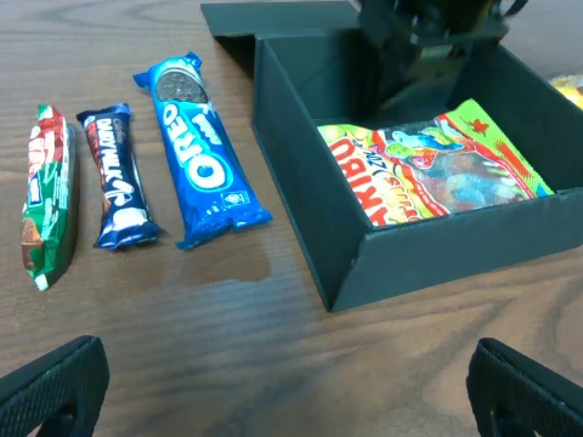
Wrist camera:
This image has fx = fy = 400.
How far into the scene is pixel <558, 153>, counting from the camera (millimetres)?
293mm
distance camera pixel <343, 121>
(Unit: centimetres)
33.7cm
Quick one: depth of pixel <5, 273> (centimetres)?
22.5cm
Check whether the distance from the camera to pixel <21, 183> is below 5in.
No
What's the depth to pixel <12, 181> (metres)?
0.268m
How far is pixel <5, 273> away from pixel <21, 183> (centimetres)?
7.3cm
